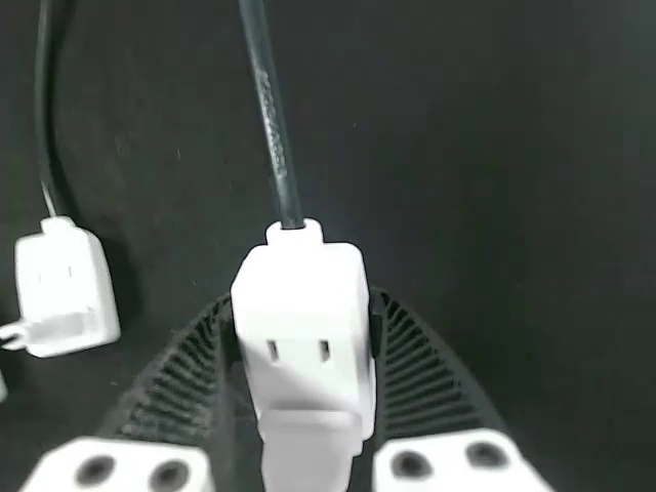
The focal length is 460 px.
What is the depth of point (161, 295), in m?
0.209
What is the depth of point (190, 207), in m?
0.213
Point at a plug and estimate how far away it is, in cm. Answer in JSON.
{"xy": [67, 302], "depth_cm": 19.4}
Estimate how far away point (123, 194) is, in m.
0.211
